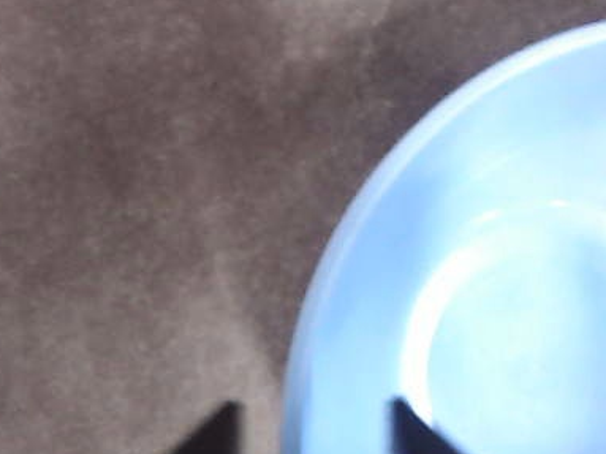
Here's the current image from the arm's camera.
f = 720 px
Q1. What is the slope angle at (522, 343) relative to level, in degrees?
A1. Around 3 degrees

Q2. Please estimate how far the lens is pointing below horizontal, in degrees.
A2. Around 82 degrees

